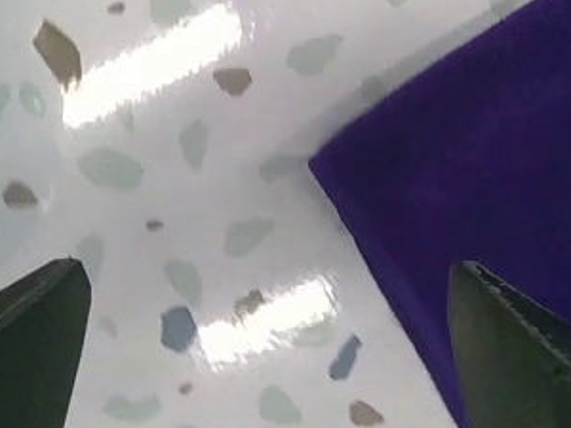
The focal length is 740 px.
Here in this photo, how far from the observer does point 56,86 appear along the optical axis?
22.5cm

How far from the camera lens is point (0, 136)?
23.1cm

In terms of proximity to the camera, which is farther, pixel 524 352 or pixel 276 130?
pixel 276 130

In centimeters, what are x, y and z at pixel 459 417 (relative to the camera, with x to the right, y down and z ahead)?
(5.5, 6.3, 23.6)

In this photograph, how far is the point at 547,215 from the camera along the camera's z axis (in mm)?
212

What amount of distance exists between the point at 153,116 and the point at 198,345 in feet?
0.244

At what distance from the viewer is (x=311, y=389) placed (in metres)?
0.241

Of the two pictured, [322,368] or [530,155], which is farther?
[322,368]

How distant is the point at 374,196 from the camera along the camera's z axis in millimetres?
219

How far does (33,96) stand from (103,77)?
23mm

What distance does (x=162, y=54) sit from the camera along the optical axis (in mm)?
218

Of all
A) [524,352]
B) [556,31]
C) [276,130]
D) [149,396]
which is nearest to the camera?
[524,352]

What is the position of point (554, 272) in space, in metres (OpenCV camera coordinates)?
(0.079, 0.017, 0.216)

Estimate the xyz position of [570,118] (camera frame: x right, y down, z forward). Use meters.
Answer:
(0.080, -0.027, 0.204)

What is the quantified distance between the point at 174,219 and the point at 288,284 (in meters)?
0.041

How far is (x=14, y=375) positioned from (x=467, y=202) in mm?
140

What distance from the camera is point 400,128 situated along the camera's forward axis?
0.693 feet

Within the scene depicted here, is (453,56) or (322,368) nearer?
(453,56)

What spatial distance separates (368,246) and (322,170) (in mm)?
27

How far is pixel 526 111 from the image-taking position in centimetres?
20.5

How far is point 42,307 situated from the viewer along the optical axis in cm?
12.4

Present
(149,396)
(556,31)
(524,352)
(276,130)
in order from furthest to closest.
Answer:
1. (149,396)
2. (276,130)
3. (556,31)
4. (524,352)

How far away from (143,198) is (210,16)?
6.0 centimetres
